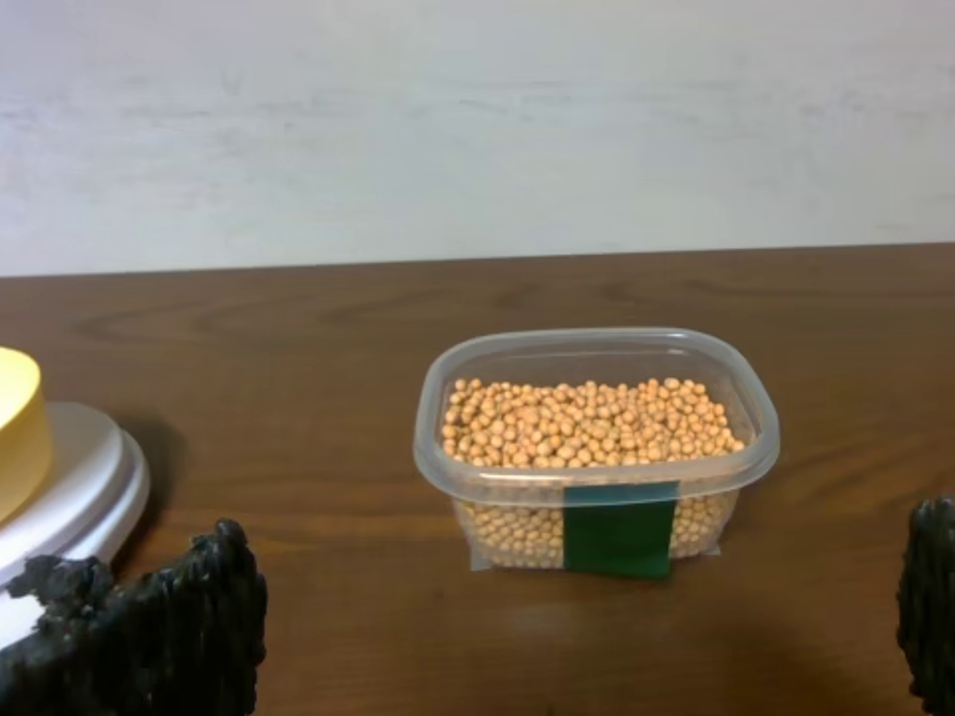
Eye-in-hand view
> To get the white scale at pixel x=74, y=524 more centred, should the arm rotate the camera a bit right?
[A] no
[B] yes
[A] no
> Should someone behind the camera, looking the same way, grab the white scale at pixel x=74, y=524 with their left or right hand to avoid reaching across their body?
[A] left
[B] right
[A] left
